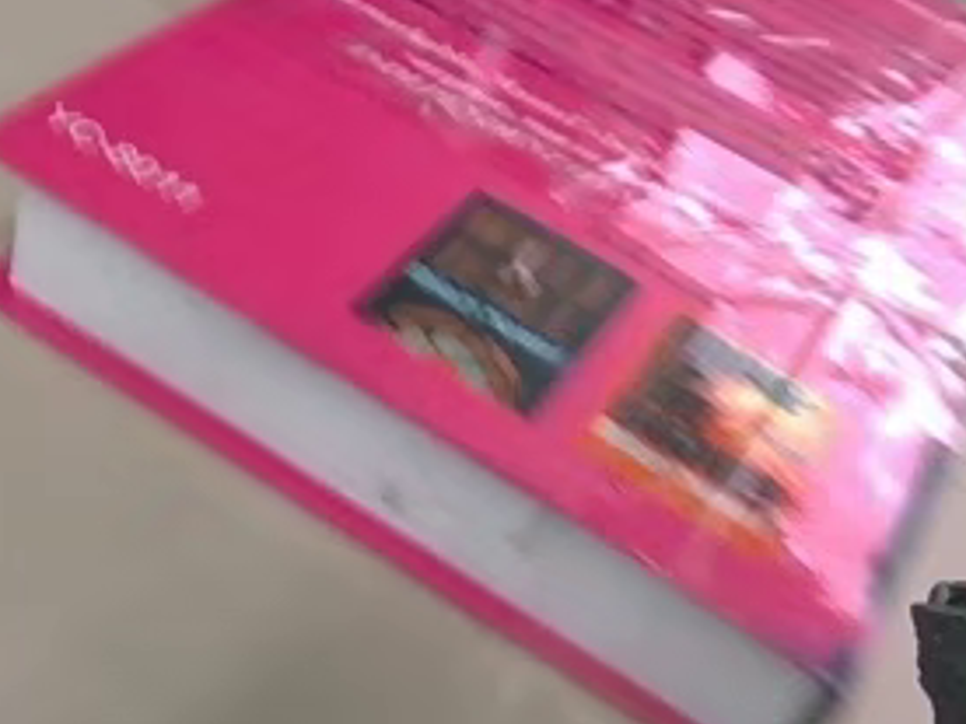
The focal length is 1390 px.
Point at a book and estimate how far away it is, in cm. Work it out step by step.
Position in the image: (579, 229)
Opposite edges: (219, 0), (946, 454)
Size in the image = sqrt((946 - 219)^2 + (454 - 0)^2) = 857 px
True size: about 13.5 cm
Distance = focal length * true size / size in the image = 1390 * 13.5 / 857 = 21.9 cm
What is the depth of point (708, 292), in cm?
20.8
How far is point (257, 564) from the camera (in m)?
0.19
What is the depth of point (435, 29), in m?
0.24
